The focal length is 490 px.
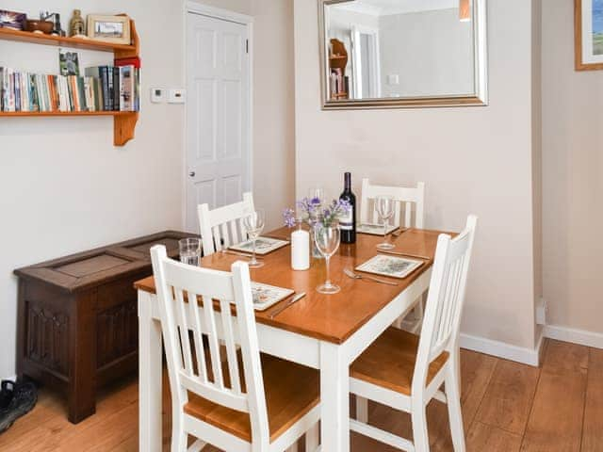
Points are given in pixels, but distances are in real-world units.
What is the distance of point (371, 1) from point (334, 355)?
7.82 feet

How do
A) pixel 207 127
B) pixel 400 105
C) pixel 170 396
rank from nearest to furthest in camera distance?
pixel 170 396
pixel 400 105
pixel 207 127

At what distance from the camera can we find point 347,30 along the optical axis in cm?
308

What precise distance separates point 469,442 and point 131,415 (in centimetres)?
153

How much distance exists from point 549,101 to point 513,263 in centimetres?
98

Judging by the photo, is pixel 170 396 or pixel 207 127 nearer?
pixel 170 396

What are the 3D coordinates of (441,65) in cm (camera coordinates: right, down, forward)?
(79, -91, 278)

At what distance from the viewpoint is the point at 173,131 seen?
130 inches

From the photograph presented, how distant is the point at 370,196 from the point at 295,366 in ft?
4.34

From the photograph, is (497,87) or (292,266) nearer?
(292,266)

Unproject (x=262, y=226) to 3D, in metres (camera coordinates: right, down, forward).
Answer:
(-0.16, 0.00, 2.00)

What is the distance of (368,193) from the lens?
2.81 m

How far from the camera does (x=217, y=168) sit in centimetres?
373

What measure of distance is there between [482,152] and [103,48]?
2181 mm

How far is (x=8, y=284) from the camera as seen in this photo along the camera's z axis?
2.47 meters

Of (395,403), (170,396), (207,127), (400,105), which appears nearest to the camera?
(395,403)

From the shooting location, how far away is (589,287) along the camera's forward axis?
2.93 m

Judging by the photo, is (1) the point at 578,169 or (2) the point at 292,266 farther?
(1) the point at 578,169

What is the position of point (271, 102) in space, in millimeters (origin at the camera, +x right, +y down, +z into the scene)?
(-236, -984, 3918)

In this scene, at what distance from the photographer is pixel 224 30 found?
3.67m

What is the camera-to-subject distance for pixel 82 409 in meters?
2.27

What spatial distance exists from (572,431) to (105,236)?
259cm

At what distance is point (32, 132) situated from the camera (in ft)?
8.17
